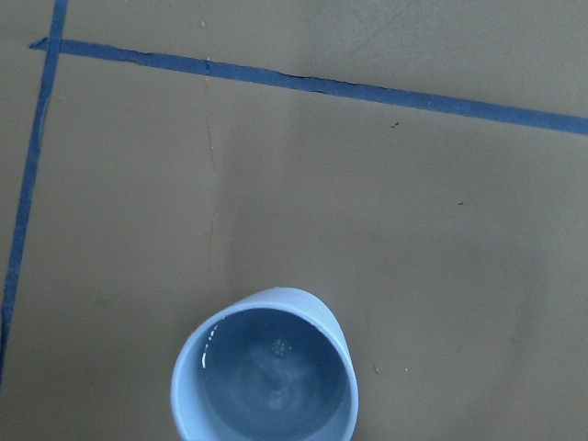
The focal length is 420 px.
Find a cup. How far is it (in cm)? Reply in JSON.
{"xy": [264, 372], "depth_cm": 25.7}
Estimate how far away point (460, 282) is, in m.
0.27
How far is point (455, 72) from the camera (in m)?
0.27
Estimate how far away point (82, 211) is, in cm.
29.2
